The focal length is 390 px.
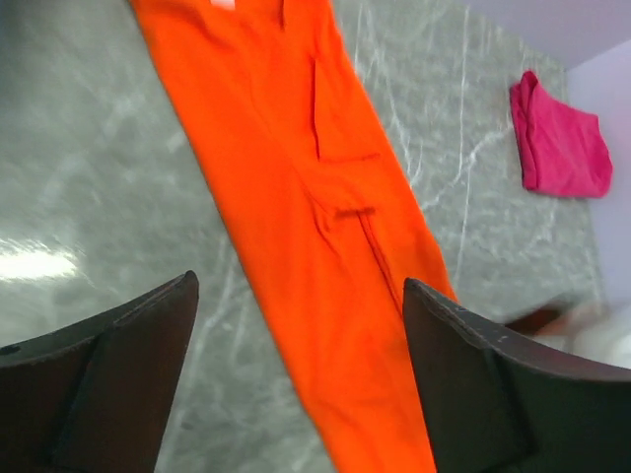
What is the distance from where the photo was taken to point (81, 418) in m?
0.077

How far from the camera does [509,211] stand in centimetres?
58.9

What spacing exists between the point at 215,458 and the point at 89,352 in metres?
0.265

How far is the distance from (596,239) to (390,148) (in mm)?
560

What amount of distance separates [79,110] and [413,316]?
29.0 centimetres

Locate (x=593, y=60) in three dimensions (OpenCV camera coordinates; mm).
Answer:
(578, -370, 791)

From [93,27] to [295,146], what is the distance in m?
0.191

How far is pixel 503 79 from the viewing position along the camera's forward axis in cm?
65.4

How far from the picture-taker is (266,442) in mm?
322

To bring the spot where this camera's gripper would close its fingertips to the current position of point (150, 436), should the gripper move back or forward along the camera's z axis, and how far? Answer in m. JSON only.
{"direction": "back", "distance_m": 0.040}

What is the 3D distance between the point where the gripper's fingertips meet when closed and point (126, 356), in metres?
0.069

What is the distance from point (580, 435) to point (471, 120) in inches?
23.39

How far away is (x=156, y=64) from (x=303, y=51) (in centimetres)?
15.1

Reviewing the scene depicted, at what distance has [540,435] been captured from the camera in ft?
0.199

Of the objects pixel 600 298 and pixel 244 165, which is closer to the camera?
pixel 244 165

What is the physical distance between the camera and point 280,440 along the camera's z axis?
12.94 inches

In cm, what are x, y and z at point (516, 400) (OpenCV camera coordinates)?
(3.5, 2.8, 6.6)

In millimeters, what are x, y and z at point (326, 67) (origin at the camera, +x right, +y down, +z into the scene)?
(14, -185, 414)

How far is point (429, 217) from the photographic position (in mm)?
484

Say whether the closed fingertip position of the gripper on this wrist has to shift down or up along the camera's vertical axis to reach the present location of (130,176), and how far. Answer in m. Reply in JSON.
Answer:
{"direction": "up", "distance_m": 0.066}

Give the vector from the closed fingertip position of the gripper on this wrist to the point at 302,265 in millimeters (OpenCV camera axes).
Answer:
(-5, 7, 207)

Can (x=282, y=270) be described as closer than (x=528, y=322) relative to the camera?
Yes

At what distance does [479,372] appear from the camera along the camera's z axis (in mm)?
81

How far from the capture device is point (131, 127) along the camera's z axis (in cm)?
30.7

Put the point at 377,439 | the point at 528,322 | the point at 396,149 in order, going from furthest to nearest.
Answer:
1. the point at 528,322
2. the point at 396,149
3. the point at 377,439

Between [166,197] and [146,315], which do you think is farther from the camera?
[166,197]

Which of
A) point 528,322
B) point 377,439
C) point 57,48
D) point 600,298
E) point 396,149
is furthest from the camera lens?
point 600,298
